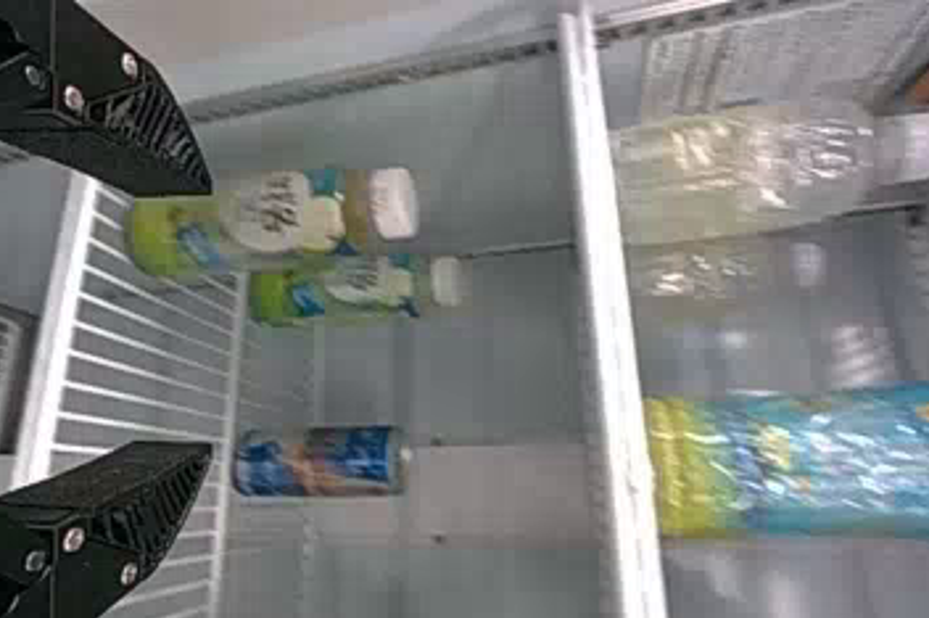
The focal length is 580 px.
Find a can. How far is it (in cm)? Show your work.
Position in the image: (323, 460)
Edges: (233, 460), (407, 460)
Apparent size = 407 - 233 = 174 px
True size: about 13.5 cm
Depth = focal length * true size / apparent size = 580 * 13.5 / 174 = 45.0 cm
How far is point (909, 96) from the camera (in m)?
0.349
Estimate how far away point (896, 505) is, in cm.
22.2
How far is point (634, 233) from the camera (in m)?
0.293
